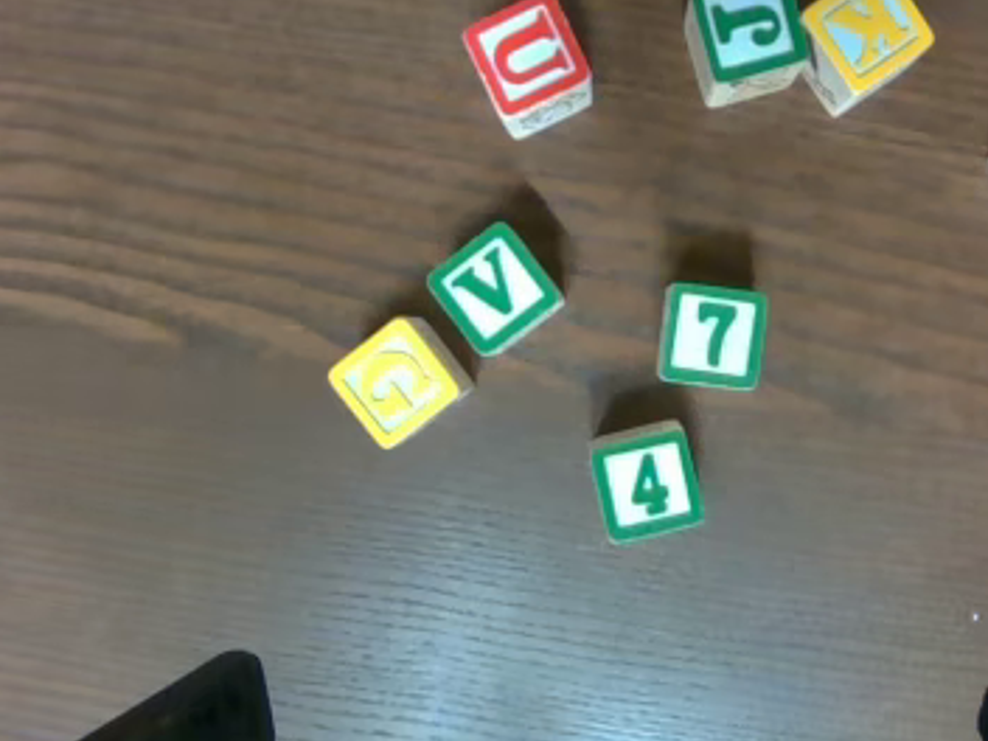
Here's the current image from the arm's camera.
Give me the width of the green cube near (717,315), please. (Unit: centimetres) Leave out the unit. 3.1
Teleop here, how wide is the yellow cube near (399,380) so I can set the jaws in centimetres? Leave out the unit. 3.3
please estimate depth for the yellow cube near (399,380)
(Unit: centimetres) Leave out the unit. 27.7
